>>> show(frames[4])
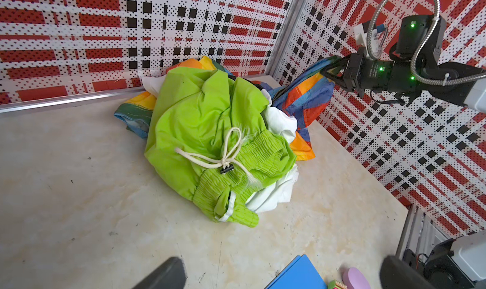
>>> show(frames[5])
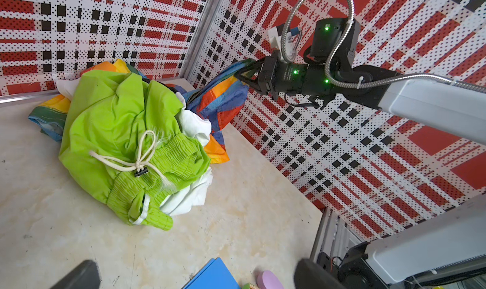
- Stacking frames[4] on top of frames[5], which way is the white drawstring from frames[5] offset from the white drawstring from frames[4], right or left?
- left
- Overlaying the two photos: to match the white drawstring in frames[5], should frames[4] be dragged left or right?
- left
